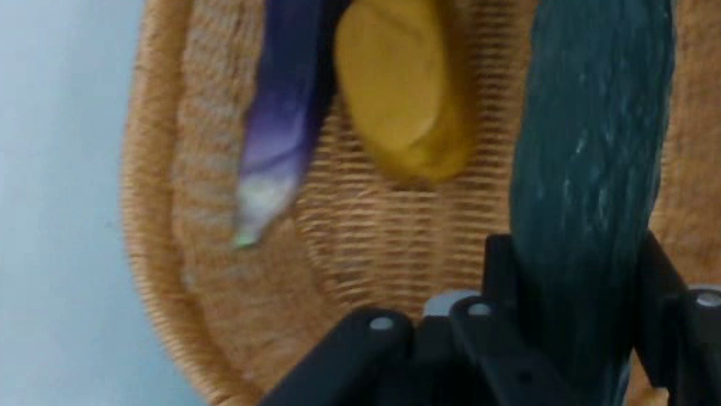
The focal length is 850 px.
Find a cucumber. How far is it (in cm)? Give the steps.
Pixel: (594, 122)
Endpoints: (523, 118), (665, 131)
Apparent size = sqrt((665 - 523)^2 + (131 - 118)^2) = 143 px
Physical size: about 2.9 cm
Depth = focal length * physical size / apparent size = 850 * 2.9 / 143 = 17.2 cm
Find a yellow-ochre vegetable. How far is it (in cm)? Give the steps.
Pixel: (404, 79)
Endpoints: (343, 97), (466, 68)
Apparent size = sqrt((466 - 343)^2 + (97 - 68)^2) = 126 px
Physical size: about 5.3 cm
Depth = focal length * physical size / apparent size = 850 * 5.3 / 126 = 35.8 cm
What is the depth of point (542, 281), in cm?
17.2
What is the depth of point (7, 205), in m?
0.46
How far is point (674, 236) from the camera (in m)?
0.34
